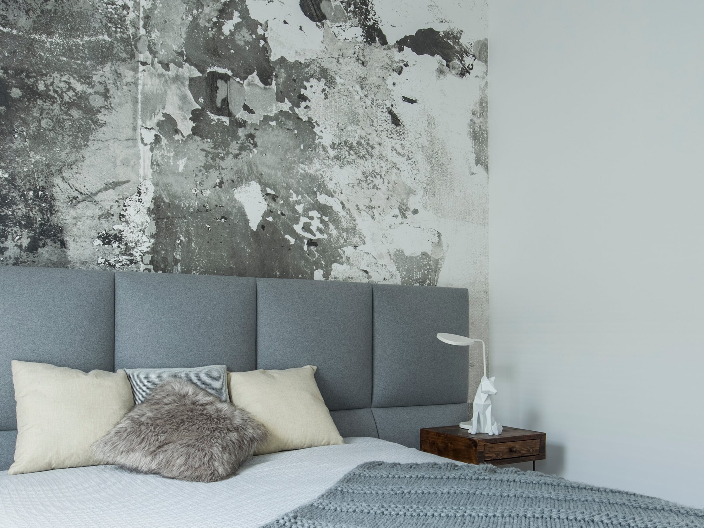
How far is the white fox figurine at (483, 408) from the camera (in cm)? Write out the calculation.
Edges: (485, 374), (485, 434)
Real size ≈ 29.4 cm
Size in pixels = 434 - 374 = 60 px
Focal length ≈ 740 px
Depth = focal length · real size / size in pixels = 740 · 29.4 / 60 = 362.6 cm
